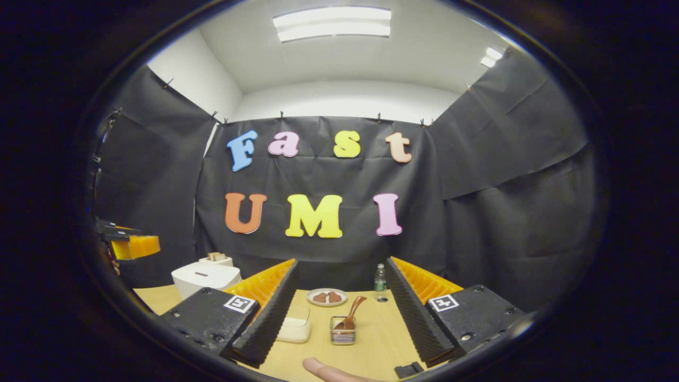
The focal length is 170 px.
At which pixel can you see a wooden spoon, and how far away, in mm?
(352, 312), 393 mm

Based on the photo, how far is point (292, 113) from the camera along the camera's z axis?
1.29 metres

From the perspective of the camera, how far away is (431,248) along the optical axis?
99.9cm

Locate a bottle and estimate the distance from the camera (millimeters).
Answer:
[379,279], 699 millimeters

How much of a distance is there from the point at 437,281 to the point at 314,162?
45.52 inches

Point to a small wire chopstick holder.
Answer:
(342,334)

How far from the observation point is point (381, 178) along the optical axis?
116.1 cm

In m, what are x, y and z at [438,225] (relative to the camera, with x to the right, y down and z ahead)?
(0.696, 0.252, 1.045)

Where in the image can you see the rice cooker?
(206,278)

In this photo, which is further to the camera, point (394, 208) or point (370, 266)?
point (394, 208)

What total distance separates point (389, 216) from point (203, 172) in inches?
57.86

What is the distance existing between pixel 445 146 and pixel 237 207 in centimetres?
163.1

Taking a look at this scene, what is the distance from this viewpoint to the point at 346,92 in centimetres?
197.3

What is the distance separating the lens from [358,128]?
129.4cm

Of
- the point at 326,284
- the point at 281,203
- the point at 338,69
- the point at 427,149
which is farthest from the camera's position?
the point at 338,69

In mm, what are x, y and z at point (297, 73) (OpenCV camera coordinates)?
(-703, -2185, 1969)

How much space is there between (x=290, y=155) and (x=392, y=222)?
2.883 feet

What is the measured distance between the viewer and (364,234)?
3.369 ft

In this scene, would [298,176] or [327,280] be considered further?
[298,176]

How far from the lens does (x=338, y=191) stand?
3.716ft

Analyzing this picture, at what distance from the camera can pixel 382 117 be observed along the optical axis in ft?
4.54
